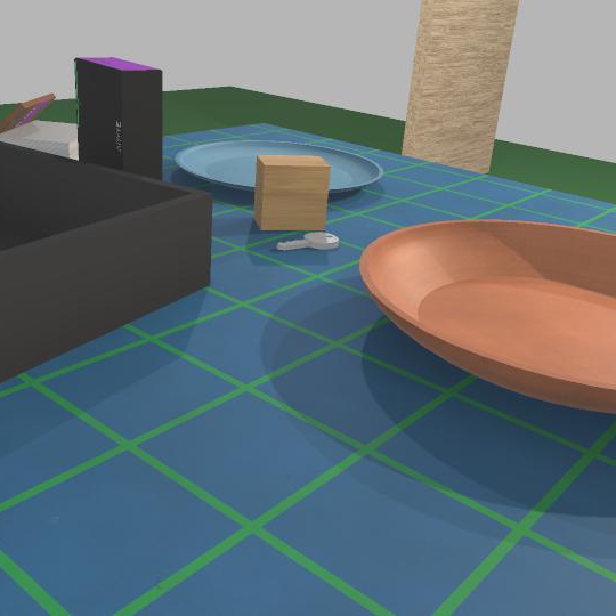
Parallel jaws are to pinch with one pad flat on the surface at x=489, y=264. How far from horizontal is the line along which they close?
Around 57°.
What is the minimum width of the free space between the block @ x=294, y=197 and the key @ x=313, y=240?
Around 1.4 cm.
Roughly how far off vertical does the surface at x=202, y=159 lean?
Around 73°.
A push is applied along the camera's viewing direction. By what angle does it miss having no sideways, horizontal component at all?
Around 66°.
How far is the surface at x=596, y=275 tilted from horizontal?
Around 33°.
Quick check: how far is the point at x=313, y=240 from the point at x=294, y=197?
Around 3.4 cm.
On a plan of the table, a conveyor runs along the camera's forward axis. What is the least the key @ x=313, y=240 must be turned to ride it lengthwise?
Around 54°.
